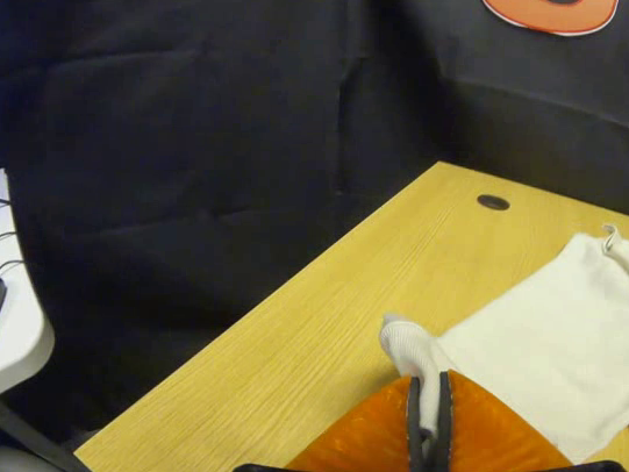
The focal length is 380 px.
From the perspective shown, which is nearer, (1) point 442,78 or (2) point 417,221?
(2) point 417,221

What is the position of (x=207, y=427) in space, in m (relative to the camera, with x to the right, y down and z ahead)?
(-0.076, 0.129, 0.196)

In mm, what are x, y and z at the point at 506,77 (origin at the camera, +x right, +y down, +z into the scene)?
(320, -326, 538)

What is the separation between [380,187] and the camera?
2.549 feet

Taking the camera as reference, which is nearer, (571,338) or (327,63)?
(571,338)

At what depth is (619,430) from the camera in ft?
0.48

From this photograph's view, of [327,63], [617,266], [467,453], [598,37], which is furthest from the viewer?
[327,63]

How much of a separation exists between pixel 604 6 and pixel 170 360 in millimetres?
1252

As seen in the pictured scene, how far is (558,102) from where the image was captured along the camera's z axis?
0.50 meters

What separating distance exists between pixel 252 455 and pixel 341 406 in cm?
6.8

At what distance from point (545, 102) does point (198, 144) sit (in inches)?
24.88

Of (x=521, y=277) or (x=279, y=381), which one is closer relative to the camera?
(x=279, y=381)

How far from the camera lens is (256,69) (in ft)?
2.02

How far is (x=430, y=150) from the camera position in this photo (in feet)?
2.27

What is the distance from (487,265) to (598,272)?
0.12m

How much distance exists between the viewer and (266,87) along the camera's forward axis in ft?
2.10

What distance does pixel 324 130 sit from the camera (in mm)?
725

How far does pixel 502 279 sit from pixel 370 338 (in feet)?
0.52

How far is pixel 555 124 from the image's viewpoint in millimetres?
525

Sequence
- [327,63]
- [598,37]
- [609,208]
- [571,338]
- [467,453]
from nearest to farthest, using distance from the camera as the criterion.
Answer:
[467,453] < [571,338] < [598,37] < [609,208] < [327,63]

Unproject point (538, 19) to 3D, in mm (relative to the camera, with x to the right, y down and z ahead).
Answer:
(356, -442, 458)

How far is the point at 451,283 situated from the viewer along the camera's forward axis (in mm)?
324

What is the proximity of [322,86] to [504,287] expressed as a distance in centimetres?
55.7
